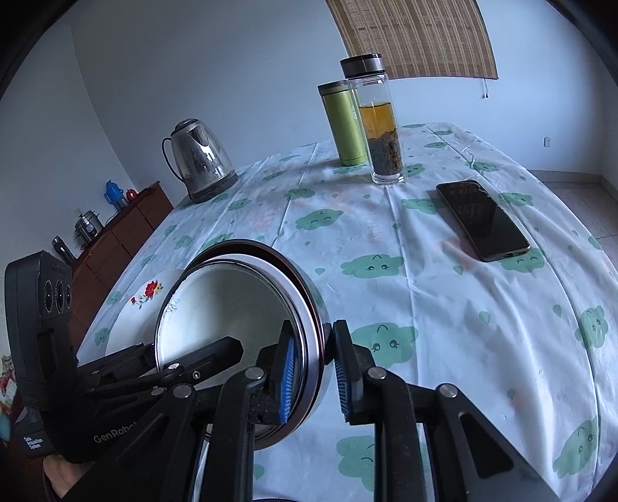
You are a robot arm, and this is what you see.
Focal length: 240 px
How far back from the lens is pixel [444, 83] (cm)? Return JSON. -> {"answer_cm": 112.0}
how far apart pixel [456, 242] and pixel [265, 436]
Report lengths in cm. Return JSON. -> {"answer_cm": 25.4}
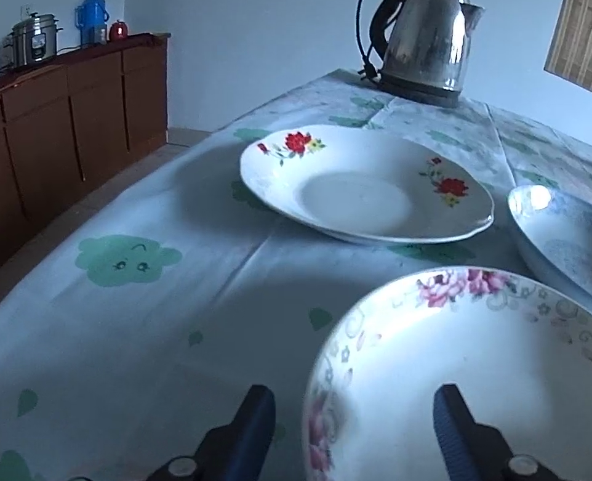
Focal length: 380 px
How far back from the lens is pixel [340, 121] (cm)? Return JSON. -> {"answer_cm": 44.4}
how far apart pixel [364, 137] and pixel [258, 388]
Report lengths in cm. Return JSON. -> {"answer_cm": 26.1}
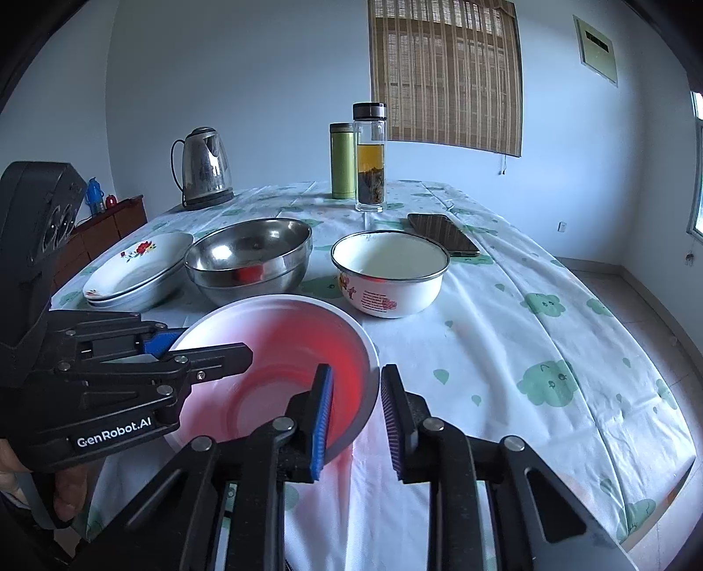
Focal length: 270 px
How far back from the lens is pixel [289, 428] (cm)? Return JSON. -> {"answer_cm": 7.5}
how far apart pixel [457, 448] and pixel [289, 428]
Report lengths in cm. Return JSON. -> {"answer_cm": 5.0}
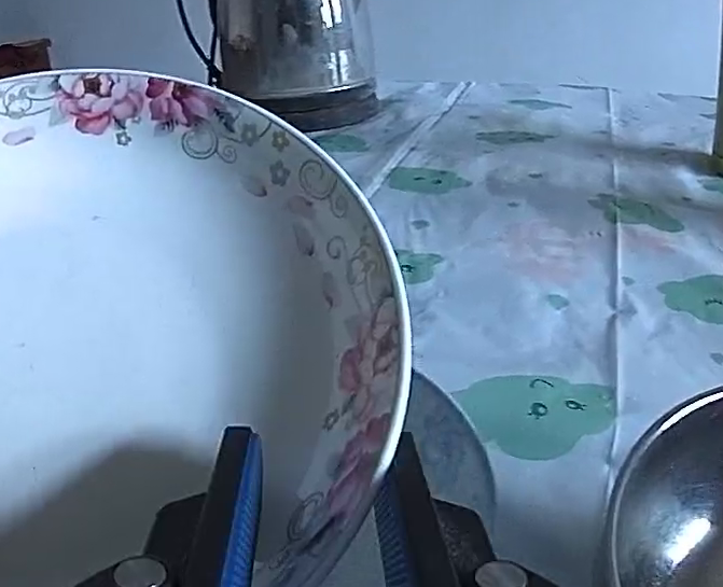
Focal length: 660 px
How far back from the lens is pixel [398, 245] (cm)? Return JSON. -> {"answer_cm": 38.5}
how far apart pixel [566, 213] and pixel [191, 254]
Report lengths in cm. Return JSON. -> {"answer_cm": 30.0}
